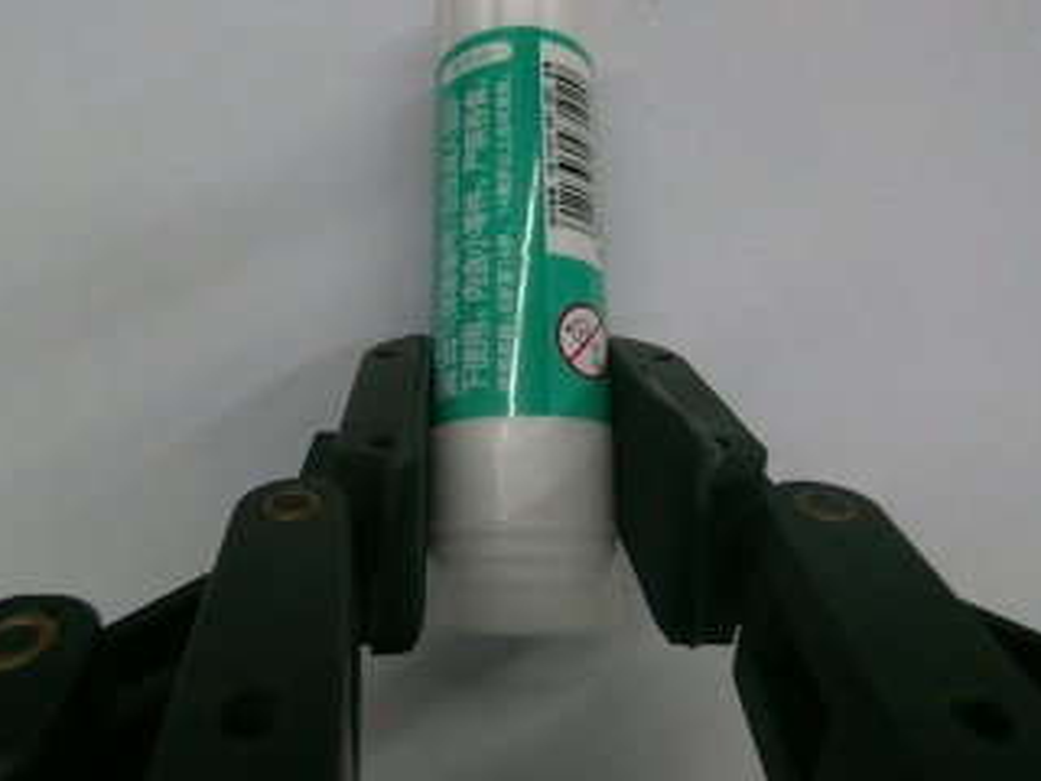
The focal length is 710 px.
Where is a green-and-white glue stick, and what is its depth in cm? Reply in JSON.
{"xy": [518, 245], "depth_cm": 8.3}
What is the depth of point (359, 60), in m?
0.127
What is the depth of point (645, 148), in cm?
12.6
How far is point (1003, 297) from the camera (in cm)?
12.4
